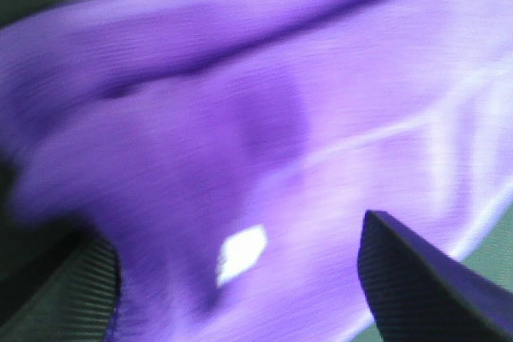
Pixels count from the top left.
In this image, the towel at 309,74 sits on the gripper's right.
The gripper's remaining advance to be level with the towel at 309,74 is 3 cm.
